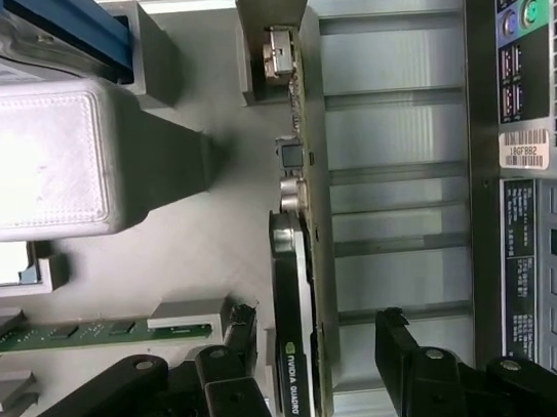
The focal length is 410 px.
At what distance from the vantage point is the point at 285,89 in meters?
0.202

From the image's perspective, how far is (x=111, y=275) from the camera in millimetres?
218

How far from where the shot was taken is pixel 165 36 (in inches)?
7.68

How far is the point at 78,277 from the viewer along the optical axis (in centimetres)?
21.8

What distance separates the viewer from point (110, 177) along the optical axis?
7.3 cm

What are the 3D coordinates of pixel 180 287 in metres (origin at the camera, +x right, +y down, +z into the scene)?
(-0.053, 0.042, 0.219)

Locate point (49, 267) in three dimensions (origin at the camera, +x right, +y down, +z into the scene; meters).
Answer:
(-0.113, 0.029, 0.204)

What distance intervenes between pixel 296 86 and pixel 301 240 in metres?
0.052

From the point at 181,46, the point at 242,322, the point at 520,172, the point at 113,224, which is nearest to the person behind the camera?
the point at 113,224

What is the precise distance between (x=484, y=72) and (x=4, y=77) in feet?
0.671

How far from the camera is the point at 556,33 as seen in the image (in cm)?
15.0

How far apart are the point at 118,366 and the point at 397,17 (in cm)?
20.1

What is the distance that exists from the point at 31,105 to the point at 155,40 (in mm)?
125

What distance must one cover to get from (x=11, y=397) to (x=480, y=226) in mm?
254

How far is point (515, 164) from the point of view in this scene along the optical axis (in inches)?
7.25

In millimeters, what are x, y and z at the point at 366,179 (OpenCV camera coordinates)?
(48, -16, 217)

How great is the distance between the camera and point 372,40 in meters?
0.207

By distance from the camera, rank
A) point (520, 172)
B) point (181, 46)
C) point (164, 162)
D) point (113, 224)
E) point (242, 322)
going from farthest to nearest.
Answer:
point (181, 46) → point (520, 172) → point (242, 322) → point (164, 162) → point (113, 224)

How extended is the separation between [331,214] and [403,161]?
0.048 meters

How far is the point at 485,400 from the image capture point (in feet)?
0.293

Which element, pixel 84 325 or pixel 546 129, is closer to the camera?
pixel 546 129

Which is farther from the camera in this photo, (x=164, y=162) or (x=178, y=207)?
(x=178, y=207)

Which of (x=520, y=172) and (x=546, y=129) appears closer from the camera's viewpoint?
(x=546, y=129)
